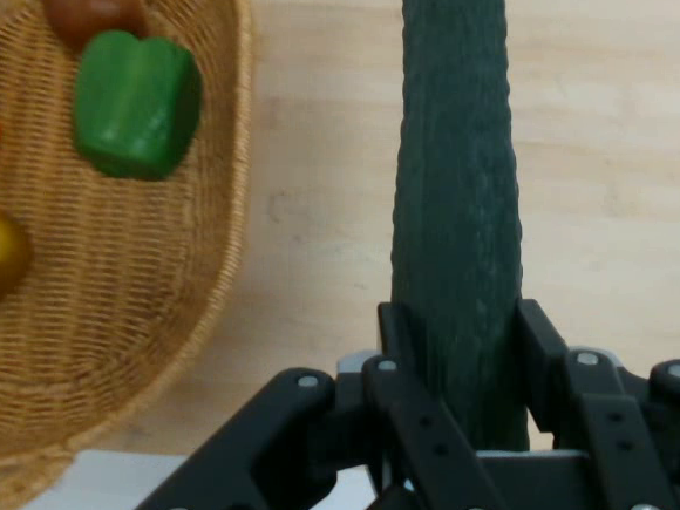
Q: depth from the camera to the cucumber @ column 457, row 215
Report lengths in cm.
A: About 18.7 centimeters.
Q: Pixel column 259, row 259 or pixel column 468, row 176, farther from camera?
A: It would be pixel column 259, row 259.
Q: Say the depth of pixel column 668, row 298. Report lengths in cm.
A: Roughly 43.4 centimeters from the viewpoint.
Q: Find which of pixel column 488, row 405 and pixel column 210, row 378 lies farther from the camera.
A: Pixel column 210, row 378, it's more distant.
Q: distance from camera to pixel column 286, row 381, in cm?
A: I'd say 14.5 centimeters.
